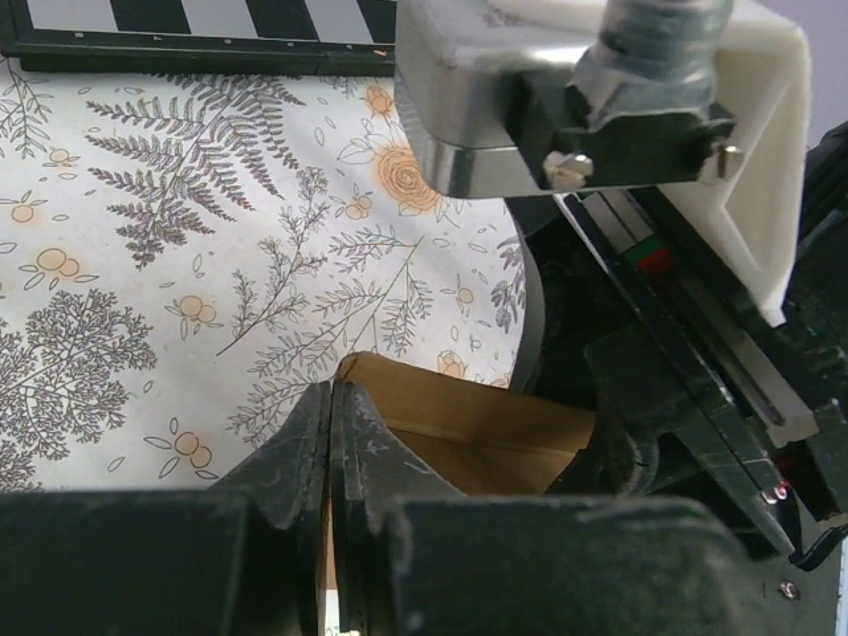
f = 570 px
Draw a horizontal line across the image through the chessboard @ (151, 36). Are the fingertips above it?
No.
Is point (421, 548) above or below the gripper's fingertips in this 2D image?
In the 2D image, point (421, 548) is below the gripper's fingertips.
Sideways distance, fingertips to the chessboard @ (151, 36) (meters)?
Roughly 0.093 m to the left for the chessboard.
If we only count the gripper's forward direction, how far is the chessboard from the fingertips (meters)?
0.201 m or so.
